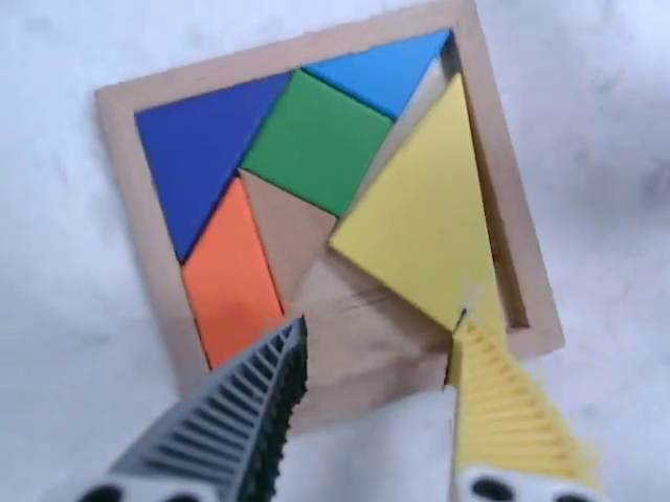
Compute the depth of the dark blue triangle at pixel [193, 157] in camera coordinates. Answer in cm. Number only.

14.8

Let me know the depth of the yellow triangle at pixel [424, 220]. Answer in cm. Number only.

15.7

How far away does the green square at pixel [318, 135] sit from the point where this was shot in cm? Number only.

15.3

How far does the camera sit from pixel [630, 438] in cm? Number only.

16.5

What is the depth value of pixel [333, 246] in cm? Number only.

15.3

